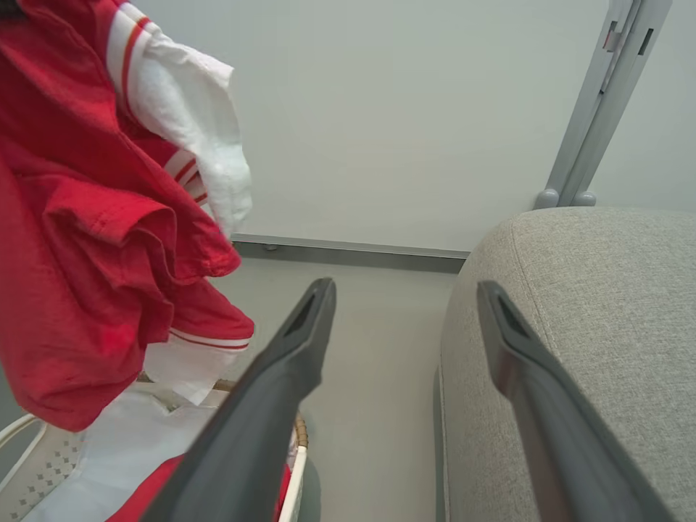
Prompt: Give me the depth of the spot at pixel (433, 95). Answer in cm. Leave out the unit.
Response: 55

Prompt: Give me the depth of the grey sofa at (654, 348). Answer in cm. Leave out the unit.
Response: 21

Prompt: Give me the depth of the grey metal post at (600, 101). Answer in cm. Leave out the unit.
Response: 52

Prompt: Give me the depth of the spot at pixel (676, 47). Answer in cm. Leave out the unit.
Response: 45

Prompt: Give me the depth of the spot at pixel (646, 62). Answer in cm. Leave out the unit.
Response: 47

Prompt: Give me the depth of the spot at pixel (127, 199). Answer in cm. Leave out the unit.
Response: 21

